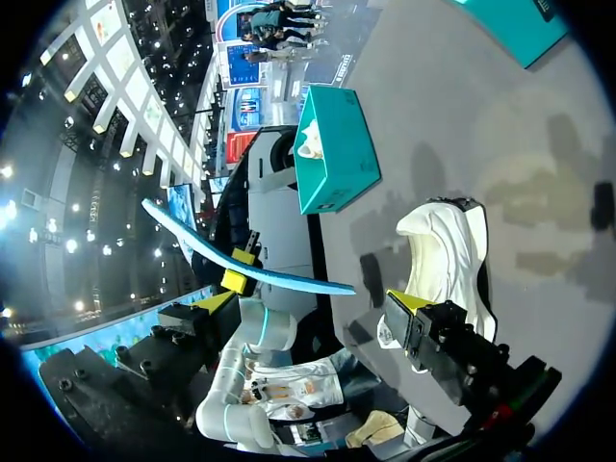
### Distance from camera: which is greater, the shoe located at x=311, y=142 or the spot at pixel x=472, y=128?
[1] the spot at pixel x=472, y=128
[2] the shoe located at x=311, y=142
[2] the shoe located at x=311, y=142

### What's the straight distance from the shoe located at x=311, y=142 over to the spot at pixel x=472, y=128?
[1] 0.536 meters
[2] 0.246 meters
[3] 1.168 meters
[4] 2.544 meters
[1] 0.536 meters

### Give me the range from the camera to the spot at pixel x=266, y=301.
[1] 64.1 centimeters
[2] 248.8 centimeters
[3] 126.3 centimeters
[2] 248.8 centimeters

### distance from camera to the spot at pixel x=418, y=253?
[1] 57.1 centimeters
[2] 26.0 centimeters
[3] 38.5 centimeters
[2] 26.0 centimeters

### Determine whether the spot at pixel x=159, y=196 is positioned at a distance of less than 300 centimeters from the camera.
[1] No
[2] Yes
[1] No

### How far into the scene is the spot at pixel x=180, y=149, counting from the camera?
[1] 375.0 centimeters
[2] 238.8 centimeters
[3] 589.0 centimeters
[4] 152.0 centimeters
[3] 589.0 centimeters

